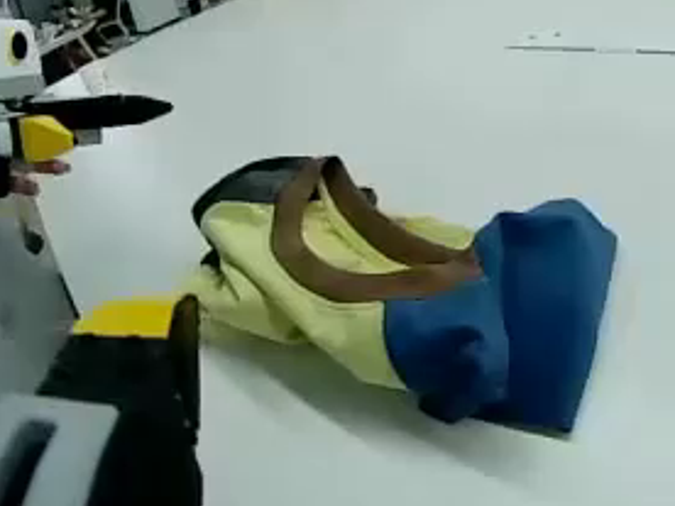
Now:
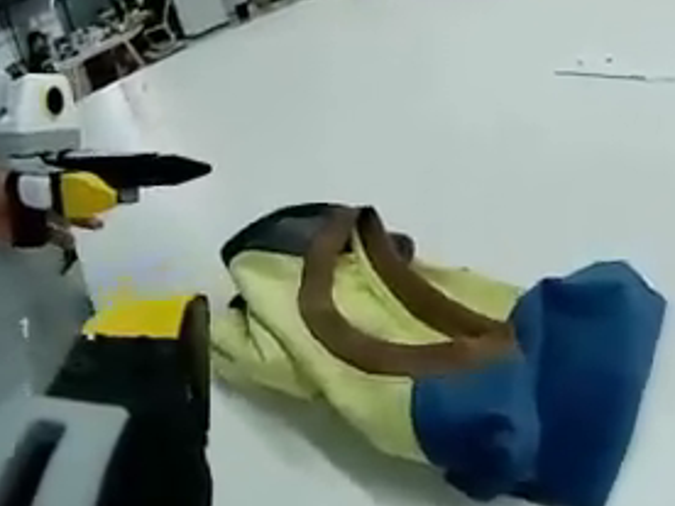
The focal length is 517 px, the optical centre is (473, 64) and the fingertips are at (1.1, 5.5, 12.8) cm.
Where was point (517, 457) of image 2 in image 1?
[487, 369]
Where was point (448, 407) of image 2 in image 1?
[419, 323]
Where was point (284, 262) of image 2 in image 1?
[255, 210]
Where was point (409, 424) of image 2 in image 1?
[382, 346]
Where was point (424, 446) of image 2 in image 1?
[397, 368]
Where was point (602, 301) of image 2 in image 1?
[556, 234]
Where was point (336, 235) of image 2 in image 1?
[303, 185]
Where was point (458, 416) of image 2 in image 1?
[429, 331]
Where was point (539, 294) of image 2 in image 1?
[497, 225]
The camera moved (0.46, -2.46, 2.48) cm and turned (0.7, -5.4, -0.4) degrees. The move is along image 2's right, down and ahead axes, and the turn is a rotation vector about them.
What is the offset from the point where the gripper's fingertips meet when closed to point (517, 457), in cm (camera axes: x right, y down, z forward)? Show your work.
Same point in image 1: (487, 369)
Lens distortion: too large to triangulate
Depth by eye ≈ 15.5 cm
Right of the camera ≈ 1.7 cm
Down from the camera ≈ 15.0 cm
Offset = (right, down, depth) - fingertips = (1.7, 15.0, 15.5) - (1.1, 5.5, 12.8) = (0.6, 9.5, 2.7) cm
Would closing now pinch that exact spot? no
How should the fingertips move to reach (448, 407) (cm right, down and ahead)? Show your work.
Same point in image 1: (419, 323)
Lens distortion: too large to triangulate
Depth by eye ≈ 17.6 cm
Right of the camera ≈ -1.0 cm
Down from the camera ≈ 13.9 cm
Offset = (right, down, depth) - fingertips = (-1.0, 13.9, 17.6) - (1.1, 5.5, 12.8) = (-2.1, 8.4, 4.8) cm
Would closing now pinch that exact spot? no
